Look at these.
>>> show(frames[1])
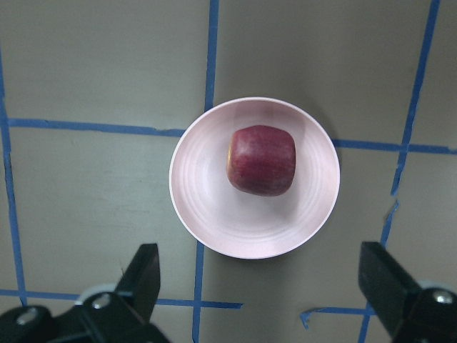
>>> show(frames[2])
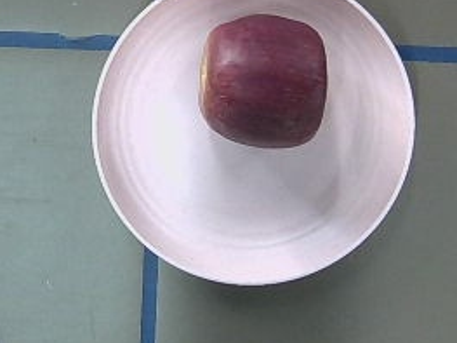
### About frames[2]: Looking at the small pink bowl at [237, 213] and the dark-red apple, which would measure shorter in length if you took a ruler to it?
dark-red apple

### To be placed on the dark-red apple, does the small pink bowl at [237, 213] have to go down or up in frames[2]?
up

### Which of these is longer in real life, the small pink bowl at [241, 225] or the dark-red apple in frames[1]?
small pink bowl

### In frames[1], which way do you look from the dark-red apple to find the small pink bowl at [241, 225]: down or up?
down

